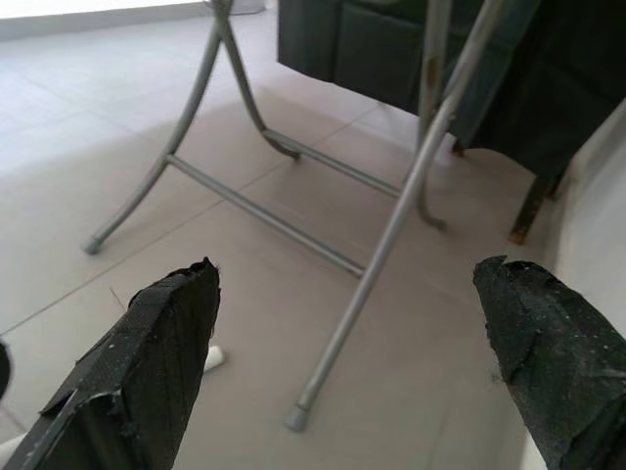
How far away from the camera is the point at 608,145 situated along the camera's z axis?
0.870 m

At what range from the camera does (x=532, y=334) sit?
74 millimetres

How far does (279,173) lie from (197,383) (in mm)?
940

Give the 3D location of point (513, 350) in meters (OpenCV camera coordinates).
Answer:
(0.041, 0.025, 0.081)

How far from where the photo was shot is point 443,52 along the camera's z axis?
0.465 metres

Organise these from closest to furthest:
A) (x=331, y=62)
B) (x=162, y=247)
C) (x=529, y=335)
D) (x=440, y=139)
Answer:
1. (x=529, y=335)
2. (x=440, y=139)
3. (x=162, y=247)
4. (x=331, y=62)

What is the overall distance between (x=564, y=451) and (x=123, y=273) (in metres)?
0.734

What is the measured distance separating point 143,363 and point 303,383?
0.553m

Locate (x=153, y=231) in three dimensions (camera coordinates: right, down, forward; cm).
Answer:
(-31.9, 0.4, 78.4)

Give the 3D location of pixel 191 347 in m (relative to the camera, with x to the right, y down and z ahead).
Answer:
(-0.026, 0.025, 0.083)

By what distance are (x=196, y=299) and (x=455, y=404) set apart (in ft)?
2.018

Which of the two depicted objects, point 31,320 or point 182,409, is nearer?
point 182,409

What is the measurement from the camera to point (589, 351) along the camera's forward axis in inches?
2.51

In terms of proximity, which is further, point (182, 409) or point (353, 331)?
point (353, 331)

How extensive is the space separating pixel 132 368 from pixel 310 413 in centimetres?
53.7

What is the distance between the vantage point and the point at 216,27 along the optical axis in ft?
2.086

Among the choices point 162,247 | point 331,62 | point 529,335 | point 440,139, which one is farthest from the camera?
point 331,62

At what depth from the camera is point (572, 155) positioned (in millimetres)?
795

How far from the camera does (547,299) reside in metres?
0.076

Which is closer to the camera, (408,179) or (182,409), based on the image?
(182,409)

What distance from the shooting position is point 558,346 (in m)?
0.067

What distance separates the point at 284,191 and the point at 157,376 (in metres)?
0.888

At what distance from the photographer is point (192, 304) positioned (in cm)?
8.4
